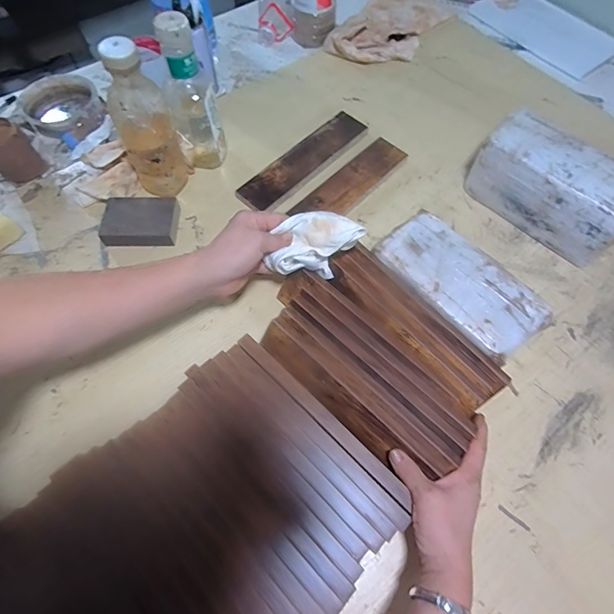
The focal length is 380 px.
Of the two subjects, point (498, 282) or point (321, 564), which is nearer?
point (321, 564)

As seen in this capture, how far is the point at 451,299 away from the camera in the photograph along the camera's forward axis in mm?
460

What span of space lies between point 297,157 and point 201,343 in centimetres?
33.3

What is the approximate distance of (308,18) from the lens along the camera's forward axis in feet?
2.448

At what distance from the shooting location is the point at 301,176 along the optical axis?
606 mm

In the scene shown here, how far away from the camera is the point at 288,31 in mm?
779

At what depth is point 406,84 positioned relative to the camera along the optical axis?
0.724 m

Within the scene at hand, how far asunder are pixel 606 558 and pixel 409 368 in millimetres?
281

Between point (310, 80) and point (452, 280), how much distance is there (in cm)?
48.2

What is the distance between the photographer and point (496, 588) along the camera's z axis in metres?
0.389

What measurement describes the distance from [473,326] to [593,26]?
813 mm

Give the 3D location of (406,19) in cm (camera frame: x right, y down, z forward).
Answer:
(20.9, -60.0, 80.2)

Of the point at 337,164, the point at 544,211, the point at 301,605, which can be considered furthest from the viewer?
the point at 337,164

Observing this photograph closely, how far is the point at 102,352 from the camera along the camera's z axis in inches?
19.24

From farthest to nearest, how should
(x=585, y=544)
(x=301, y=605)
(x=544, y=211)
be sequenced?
(x=544, y=211) > (x=585, y=544) > (x=301, y=605)

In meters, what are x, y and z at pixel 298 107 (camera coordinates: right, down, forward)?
(-0.014, -0.354, 0.680)

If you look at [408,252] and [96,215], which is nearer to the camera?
[408,252]

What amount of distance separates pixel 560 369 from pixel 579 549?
199 mm

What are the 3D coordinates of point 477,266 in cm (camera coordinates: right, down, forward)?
(21.2, -5.1, 47.7)

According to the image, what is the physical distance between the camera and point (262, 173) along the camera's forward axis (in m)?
0.595

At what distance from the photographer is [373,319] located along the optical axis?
460 millimetres

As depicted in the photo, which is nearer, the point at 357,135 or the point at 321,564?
the point at 321,564

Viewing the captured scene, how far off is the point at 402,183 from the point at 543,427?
396 mm
